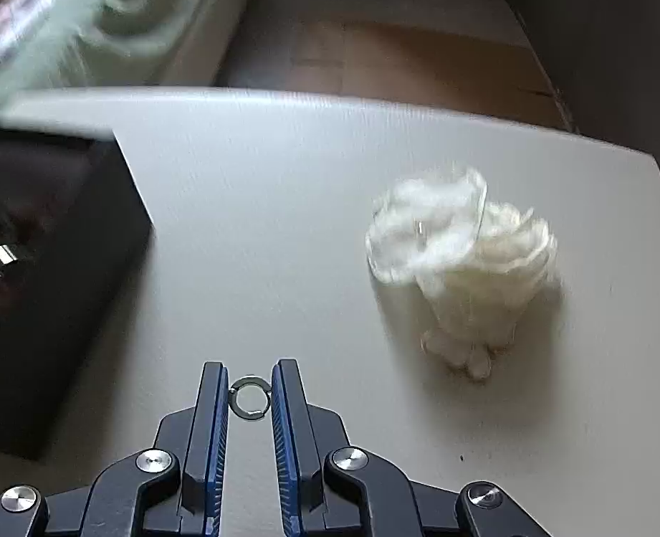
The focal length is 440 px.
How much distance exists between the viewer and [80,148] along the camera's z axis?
0.143 m

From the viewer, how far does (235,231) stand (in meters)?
0.188

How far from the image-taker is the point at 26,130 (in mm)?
143

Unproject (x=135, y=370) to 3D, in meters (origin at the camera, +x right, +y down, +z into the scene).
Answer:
(-0.073, 0.040, 0.153)

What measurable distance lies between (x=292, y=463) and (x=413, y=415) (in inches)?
3.26

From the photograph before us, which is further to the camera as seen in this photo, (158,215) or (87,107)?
(87,107)

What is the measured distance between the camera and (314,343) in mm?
164

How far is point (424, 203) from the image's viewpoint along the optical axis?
0.585ft

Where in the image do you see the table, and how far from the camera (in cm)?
[312, 173], 20.7 cm

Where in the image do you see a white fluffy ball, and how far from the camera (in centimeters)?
[462, 259], 15.1 centimeters

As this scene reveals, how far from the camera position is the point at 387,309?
0.172 meters

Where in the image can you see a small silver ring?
[249,398]

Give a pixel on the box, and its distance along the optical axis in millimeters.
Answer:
[39,345], 120 millimeters

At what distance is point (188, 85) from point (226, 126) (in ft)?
1.633

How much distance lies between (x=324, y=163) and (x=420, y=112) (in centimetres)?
6.9

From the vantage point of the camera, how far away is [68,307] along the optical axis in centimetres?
13.3

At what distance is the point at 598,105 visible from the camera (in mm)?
783

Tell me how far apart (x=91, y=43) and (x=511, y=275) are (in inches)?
16.54

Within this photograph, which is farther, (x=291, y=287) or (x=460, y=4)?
(x=460, y=4)

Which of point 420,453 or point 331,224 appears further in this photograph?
point 331,224

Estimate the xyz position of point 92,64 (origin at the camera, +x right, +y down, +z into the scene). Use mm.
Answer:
(-227, -206, 358)
